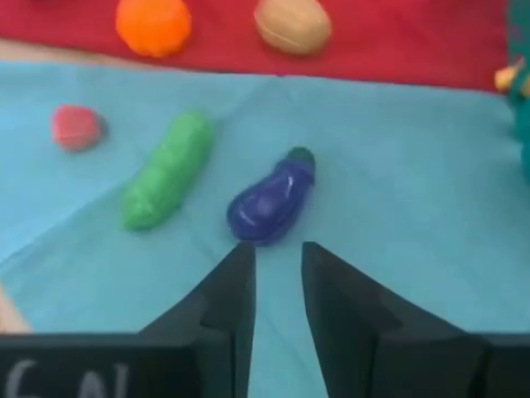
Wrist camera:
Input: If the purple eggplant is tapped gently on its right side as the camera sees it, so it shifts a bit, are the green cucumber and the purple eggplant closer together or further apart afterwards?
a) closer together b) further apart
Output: a) closer together
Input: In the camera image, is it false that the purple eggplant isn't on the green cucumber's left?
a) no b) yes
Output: a) no
